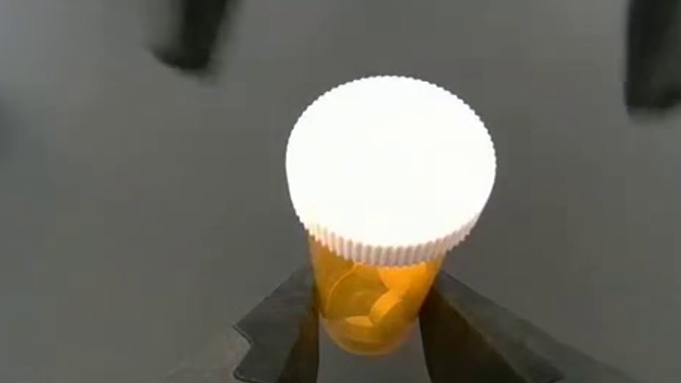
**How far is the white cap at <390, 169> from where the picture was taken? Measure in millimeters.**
Roughly 67 mm.

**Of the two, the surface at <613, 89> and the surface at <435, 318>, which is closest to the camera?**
The surface at <435, 318>.

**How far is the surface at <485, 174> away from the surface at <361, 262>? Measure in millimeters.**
Roughly 21 mm.

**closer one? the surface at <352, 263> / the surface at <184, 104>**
The surface at <352, 263>.

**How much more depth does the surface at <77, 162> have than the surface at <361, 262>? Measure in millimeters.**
Roughly 133 mm.

